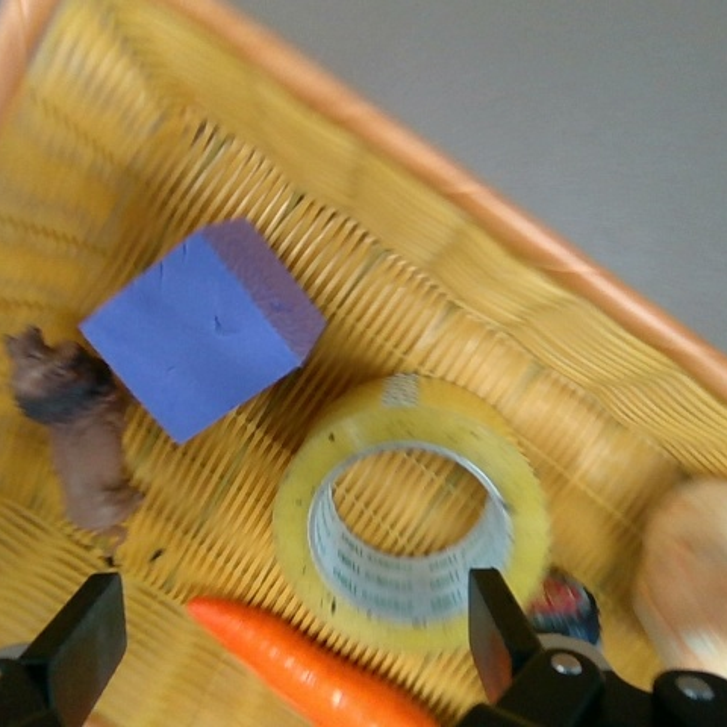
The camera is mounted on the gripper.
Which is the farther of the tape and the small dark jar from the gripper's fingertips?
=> The small dark jar
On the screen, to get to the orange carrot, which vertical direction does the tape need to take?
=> Down
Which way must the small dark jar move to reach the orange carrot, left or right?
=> Left
